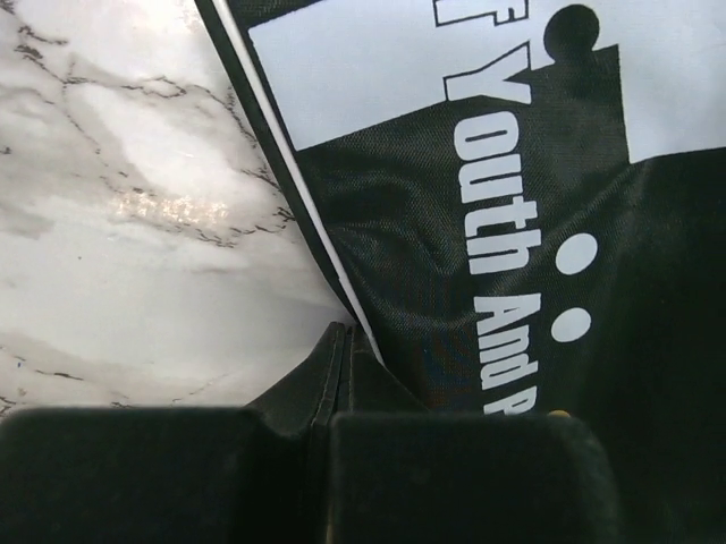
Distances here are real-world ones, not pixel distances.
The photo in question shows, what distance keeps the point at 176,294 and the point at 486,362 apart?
0.10 metres

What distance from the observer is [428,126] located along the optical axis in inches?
4.63

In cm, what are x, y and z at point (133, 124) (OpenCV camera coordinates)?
(-6.3, -4.1, 11.8)

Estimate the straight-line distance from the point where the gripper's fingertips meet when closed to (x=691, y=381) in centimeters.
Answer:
12.1

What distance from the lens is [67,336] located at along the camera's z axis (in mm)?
140

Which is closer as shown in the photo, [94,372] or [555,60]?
[555,60]

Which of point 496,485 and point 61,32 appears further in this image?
point 61,32

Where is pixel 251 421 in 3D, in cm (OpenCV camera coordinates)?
(-1.0, 1.3, 3.9)

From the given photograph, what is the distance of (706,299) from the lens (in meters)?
0.14

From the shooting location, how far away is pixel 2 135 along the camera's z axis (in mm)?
115

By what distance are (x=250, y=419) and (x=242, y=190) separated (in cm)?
10.2

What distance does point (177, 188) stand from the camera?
0.416ft

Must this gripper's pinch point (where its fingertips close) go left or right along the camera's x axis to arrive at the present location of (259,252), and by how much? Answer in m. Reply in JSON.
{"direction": "left", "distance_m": 0.027}

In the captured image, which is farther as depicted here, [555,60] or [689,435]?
[689,435]

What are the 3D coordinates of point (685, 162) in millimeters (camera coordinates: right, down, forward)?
(95, -34, 130)

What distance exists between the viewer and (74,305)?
0.14 meters

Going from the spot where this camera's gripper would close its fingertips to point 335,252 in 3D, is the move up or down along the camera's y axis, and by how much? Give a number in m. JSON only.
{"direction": "up", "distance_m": 0.026}

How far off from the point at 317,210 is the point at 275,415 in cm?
6.8

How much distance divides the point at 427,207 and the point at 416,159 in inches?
0.54

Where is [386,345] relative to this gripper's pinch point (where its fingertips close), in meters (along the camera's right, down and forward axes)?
(0.013, 0.003, -0.009)

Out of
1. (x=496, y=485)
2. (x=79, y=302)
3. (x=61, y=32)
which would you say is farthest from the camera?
(x=79, y=302)

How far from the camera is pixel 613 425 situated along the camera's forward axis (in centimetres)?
16.0

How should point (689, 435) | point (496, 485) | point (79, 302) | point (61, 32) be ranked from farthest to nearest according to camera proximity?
1. point (689, 435)
2. point (79, 302)
3. point (61, 32)
4. point (496, 485)

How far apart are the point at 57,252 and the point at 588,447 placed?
0.15 meters

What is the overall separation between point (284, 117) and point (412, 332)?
72mm

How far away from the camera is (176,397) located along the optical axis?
155 millimetres

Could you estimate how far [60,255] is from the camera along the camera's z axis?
0.13 metres
